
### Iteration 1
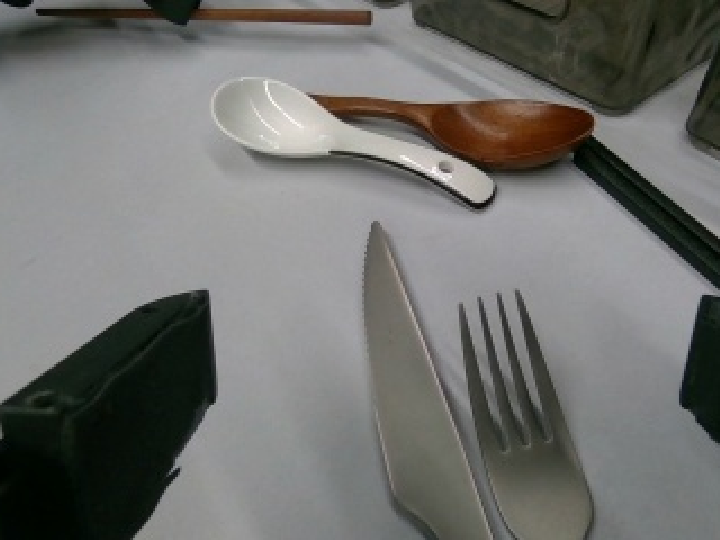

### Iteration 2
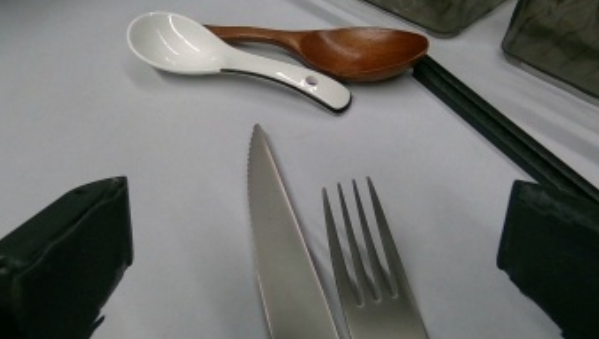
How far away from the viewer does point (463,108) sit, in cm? 17.8 cm.
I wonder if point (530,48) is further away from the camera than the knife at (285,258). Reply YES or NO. YES.
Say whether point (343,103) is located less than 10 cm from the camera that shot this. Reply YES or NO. NO.
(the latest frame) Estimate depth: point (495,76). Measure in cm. 19.2 cm.
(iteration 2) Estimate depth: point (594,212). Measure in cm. 7.1 cm.
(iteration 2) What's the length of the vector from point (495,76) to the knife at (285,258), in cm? 13.8 cm.
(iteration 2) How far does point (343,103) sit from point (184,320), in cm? 11.6 cm.
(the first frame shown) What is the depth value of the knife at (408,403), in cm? 13.7 cm.
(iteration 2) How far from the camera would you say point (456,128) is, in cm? 17.5 cm.
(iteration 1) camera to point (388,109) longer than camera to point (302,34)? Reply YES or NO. NO.
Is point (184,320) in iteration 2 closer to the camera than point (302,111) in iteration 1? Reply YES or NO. YES.
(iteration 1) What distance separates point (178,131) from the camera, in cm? 25.7 cm.
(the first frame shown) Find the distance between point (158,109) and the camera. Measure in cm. 27.6 cm.
